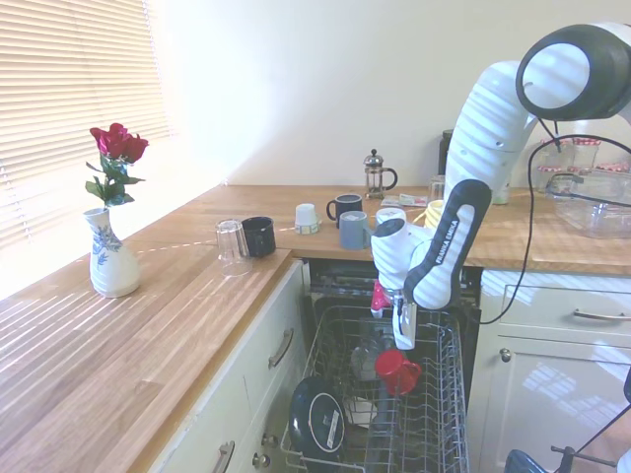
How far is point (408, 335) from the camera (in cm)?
80.4
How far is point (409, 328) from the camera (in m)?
0.805
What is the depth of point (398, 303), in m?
0.824
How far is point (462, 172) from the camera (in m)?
0.617
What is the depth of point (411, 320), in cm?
84.4
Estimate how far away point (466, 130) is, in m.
0.600
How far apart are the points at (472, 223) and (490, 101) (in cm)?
18.3
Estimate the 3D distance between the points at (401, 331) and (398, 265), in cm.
13.7
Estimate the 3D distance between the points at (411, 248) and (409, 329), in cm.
16.8
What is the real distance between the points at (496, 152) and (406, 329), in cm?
38.8
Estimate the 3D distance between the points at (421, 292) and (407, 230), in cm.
13.5
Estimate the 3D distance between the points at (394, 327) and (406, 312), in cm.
4.0
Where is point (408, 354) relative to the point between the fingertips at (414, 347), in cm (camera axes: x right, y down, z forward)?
-2.8, -0.1, -5.8
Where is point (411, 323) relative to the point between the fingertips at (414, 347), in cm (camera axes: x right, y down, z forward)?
-3.5, -8.3, -11.3
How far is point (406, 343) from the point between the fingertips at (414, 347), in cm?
15.5
